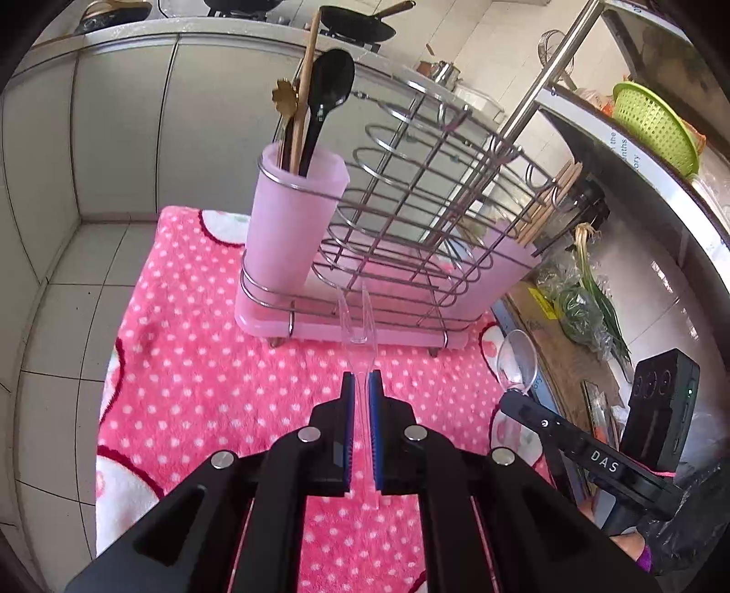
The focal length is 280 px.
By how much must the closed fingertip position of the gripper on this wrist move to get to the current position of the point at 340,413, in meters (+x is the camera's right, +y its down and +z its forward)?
(-0.007, 0.001, -0.039)

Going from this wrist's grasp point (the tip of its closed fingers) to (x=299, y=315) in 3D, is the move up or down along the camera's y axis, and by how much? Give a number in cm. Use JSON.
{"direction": "up", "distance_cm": 2.9}

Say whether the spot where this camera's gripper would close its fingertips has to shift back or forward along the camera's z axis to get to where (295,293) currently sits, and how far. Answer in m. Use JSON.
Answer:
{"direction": "forward", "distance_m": 0.107}

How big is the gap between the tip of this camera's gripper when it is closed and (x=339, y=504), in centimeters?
13.9

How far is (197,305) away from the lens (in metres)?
0.241

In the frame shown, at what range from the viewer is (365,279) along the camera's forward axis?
0.314m

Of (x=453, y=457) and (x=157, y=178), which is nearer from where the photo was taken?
(x=453, y=457)

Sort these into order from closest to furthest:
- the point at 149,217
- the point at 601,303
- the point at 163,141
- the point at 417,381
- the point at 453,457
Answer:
the point at 453,457 → the point at 417,381 → the point at 601,303 → the point at 163,141 → the point at 149,217

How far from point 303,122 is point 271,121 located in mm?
747

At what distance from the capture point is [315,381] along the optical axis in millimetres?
253

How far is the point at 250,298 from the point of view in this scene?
229 mm

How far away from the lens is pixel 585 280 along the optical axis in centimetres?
47.8

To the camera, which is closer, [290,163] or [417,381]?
[290,163]

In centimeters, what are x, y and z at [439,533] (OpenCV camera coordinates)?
(1.6, 4.7, 4.3)

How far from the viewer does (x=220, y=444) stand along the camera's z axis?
0.180 m

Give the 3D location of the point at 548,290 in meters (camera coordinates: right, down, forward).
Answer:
(0.415, -0.041, 0.524)

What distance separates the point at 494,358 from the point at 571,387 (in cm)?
18.1

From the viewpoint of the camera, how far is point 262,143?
2.460 ft

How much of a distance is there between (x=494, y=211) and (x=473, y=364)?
338mm

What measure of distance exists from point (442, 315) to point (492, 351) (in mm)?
144

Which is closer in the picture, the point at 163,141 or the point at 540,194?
the point at 540,194

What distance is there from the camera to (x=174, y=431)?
0.166 meters

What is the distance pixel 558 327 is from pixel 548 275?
0.398 ft

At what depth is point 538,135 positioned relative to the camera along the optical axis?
71.1 centimetres

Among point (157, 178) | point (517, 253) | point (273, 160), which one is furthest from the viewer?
point (157, 178)

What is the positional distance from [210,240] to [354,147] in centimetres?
75.8

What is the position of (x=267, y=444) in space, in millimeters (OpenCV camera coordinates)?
(-76, 109, 198)
